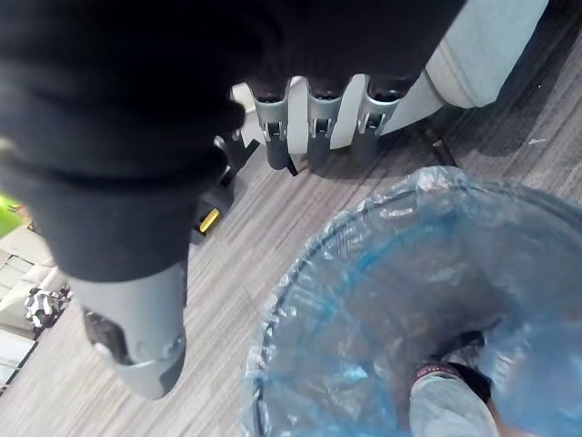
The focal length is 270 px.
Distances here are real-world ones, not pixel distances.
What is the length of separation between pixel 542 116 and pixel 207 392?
884 millimetres

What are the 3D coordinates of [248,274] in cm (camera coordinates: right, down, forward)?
(-11.0, 14.6, 85.9)

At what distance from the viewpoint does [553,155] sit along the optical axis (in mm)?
422

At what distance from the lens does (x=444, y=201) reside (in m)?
0.213

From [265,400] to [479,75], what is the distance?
455mm

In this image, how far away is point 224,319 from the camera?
80.4 cm

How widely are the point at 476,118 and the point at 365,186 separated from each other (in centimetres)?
26.1

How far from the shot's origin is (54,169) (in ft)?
0.154

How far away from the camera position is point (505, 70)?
0.393 meters

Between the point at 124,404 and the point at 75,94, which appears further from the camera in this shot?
the point at 124,404

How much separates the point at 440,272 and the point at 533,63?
0.576m

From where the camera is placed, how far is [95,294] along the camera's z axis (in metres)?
0.064

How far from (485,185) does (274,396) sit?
0.203 metres

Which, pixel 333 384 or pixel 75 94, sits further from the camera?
pixel 333 384

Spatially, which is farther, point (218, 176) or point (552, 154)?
point (552, 154)

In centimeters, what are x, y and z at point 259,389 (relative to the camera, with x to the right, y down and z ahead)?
(-1.6, 10.7, 18.1)

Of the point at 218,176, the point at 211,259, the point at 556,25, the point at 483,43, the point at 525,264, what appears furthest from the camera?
the point at 211,259

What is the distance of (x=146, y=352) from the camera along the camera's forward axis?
0.252 feet

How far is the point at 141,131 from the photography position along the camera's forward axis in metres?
0.046

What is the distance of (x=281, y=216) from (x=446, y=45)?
66.0cm

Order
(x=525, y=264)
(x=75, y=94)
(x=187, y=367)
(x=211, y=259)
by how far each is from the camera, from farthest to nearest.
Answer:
(x=211, y=259), (x=187, y=367), (x=525, y=264), (x=75, y=94)

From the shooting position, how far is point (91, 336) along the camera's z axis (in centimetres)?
7.5

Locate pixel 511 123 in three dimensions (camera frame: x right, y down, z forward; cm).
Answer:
(41.7, -19.0, 50.4)
